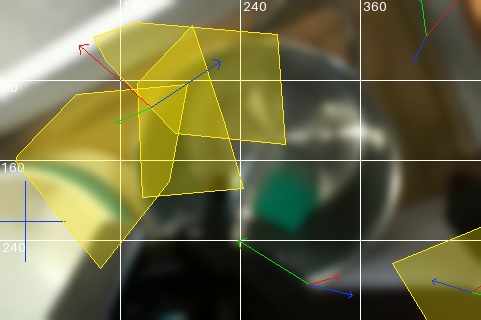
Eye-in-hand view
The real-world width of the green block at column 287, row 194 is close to 31 millimetres.
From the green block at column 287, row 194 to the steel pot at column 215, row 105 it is 66 millimetres.
